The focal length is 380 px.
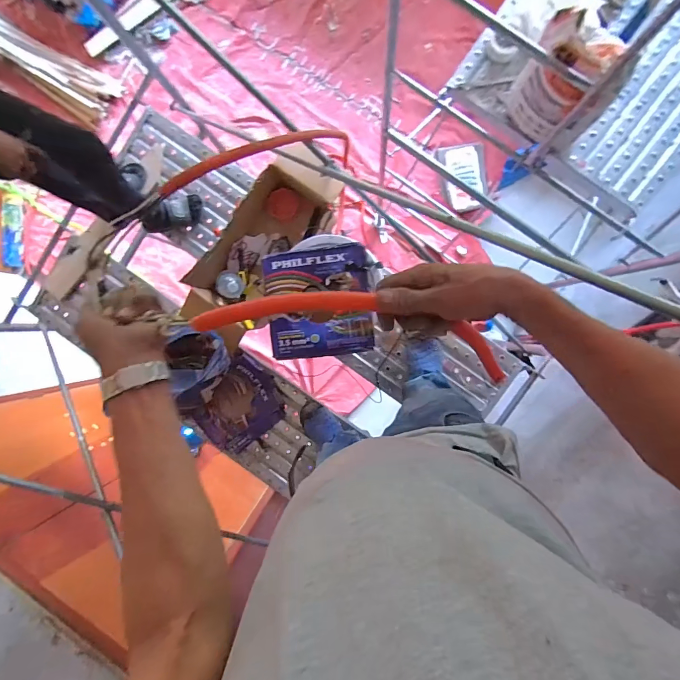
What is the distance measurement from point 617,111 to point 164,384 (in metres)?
1.730

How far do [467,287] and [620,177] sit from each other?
1.403m

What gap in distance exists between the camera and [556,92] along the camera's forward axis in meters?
1.053

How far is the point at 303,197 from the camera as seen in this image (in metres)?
1.403

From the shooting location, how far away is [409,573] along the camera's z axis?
244 mm

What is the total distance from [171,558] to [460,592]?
25.0cm

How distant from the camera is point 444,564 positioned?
0.792 ft

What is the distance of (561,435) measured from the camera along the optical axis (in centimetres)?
215.0

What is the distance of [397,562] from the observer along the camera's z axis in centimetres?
25.5

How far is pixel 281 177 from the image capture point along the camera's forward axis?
1.340 meters

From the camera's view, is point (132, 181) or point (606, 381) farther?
point (132, 181)

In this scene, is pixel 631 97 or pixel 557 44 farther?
pixel 631 97

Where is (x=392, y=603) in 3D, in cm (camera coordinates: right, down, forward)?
(3.1, 15.7, 22.8)

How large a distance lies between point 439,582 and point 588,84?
47.35 inches

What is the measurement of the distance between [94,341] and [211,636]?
304 mm

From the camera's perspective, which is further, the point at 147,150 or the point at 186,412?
the point at 147,150

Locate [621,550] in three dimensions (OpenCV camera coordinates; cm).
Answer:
(103.8, 77.7, 141.4)

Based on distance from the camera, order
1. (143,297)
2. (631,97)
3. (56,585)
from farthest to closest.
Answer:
(56,585)
(631,97)
(143,297)

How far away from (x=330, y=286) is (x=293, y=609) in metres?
0.824

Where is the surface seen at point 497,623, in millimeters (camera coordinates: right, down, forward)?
(82, 148, 200)

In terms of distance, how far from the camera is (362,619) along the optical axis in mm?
227

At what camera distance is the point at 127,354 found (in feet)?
1.343

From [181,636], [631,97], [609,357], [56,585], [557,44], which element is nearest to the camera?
[181,636]
